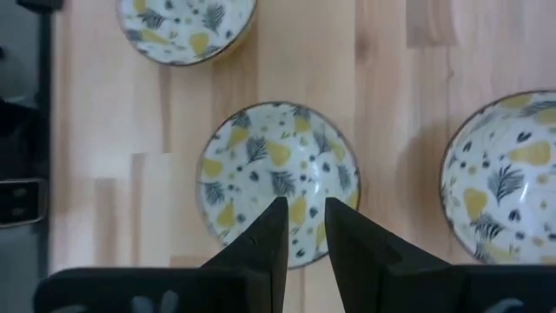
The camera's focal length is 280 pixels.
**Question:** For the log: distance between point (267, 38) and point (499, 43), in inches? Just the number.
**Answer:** 7.7

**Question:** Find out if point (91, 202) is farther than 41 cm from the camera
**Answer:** No.

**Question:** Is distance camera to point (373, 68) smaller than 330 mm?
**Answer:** Yes.

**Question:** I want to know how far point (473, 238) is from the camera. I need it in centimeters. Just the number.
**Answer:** 19.6

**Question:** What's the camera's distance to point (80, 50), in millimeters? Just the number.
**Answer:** 303

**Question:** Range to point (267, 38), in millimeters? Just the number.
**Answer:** 265

